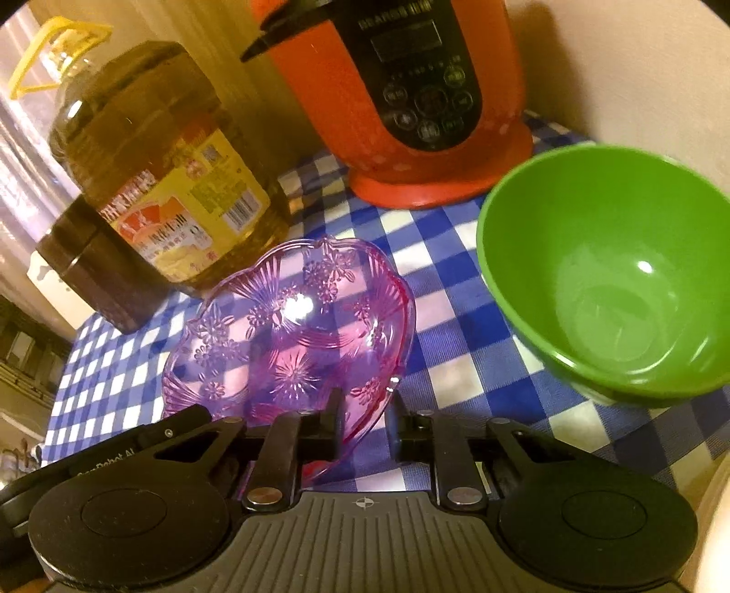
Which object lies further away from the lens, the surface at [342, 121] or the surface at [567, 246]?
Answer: the surface at [342, 121]
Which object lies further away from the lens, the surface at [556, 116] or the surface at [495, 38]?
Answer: the surface at [556, 116]
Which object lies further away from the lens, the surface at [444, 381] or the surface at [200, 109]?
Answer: the surface at [200, 109]
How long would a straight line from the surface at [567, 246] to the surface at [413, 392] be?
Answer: 129 millimeters
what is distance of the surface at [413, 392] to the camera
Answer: 197 millimeters
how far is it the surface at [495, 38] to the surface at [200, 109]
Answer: 250 millimeters
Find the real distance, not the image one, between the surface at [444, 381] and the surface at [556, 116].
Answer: 345 millimeters
